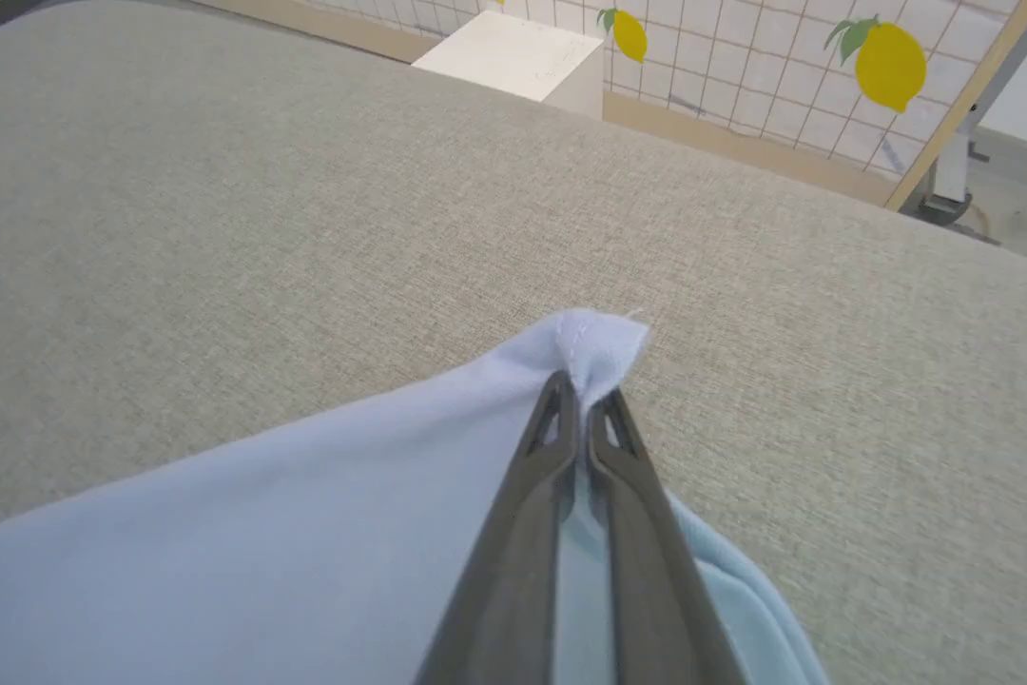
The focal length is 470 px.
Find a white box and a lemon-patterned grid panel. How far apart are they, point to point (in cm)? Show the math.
White box: pixel (514, 57), depth ≈ 68.4 cm
Lemon-patterned grid panel: pixel (809, 67), depth ≈ 58.4 cm
Difference in the image plane ≈ 39.0 cm
Depth difference = 68.4 - 58.4 = 10.0 cm
Straight-line distance = sqrt(difference in the image plane^2 + depth difference^2) = sqrt(39.0^2 + 10.0^2) = 40.3 cm
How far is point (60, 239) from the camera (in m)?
0.19
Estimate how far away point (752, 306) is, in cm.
17.3
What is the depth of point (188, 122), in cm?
24.0
